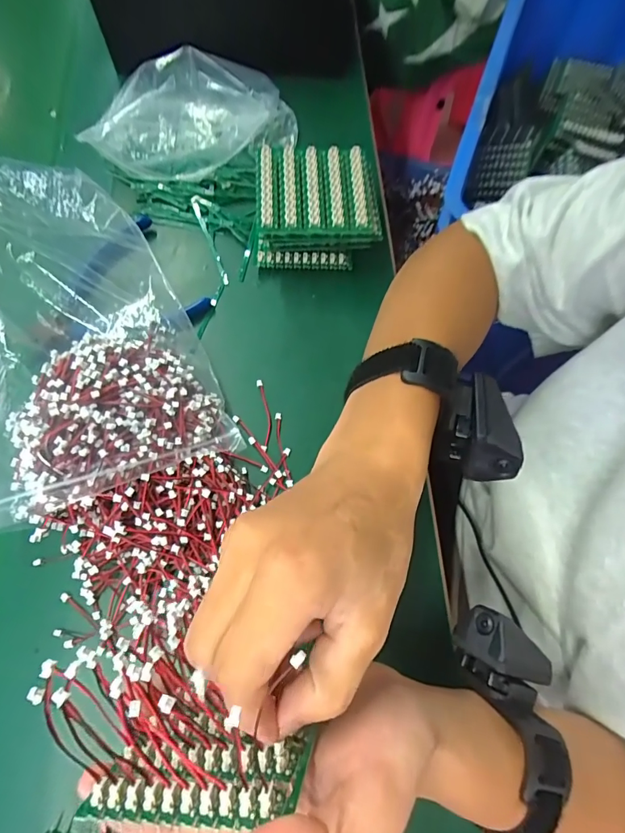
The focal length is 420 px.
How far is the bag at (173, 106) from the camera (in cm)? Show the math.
Opposite edges: (94, 149), (270, 80)
Actual size ≈ 16.4 cm
Size in the image = √((270 - 94)² + (149 - 80)²) = 189 px
Distance from the camera = focal length · actual size / size in the image = 420 · 16.4 / 189 = 36.4 cm
